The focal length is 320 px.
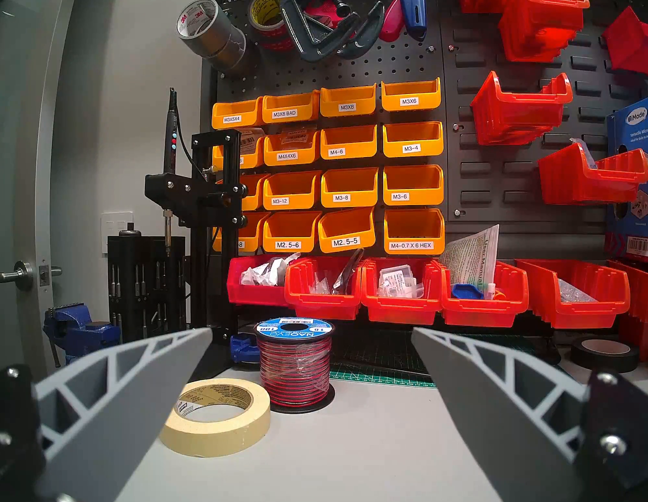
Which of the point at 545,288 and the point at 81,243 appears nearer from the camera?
the point at 545,288

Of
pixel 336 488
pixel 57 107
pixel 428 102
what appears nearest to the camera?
pixel 336 488

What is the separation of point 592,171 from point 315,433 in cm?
45.2

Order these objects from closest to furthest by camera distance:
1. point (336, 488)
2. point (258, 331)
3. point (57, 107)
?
point (336, 488), point (258, 331), point (57, 107)

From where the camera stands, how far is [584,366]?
1.403 feet

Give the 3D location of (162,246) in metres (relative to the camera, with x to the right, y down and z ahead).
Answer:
(-0.273, -0.007, 0.514)

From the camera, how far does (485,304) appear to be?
1.222 feet

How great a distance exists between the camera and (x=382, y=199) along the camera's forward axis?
51.7 centimetres

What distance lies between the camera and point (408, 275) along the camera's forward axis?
19.03 inches

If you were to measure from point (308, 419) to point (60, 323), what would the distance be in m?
0.37

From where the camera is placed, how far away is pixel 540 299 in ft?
1.30

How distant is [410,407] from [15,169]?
1.17 m

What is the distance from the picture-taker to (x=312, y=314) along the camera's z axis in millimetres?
435

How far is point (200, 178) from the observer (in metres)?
0.52

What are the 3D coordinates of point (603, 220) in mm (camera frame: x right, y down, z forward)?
(488, -53, 492)

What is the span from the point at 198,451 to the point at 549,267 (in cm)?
54.8

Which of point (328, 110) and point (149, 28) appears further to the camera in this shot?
point (149, 28)

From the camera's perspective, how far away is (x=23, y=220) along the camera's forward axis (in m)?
0.75

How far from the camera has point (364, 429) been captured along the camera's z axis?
311 mm

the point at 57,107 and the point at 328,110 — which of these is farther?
the point at 57,107

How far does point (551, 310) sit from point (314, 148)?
411mm

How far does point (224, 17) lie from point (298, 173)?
0.991ft

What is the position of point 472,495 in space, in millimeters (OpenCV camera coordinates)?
(115, 186, 213)
